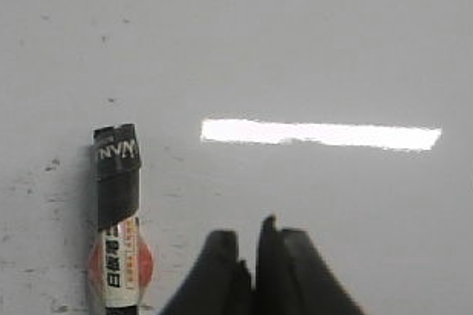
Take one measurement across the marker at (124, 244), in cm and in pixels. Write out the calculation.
Physical span ≈ 2.4 cm
Edge pixels: (95, 244), (146, 244)
Span in the image = 146 - 95 = 51 px
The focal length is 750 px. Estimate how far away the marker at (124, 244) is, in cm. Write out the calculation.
Distance = focal length * physical span / span in the image = 750 * 2.4 / 51 = 35.3 cm
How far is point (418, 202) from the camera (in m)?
0.385
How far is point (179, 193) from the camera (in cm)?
36.9
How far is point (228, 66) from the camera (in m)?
0.375
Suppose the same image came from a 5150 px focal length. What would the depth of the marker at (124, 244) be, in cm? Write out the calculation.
Distance = focal length * physical span / span in the image = 5150 * 2.4 / 51 = 242.4 cm
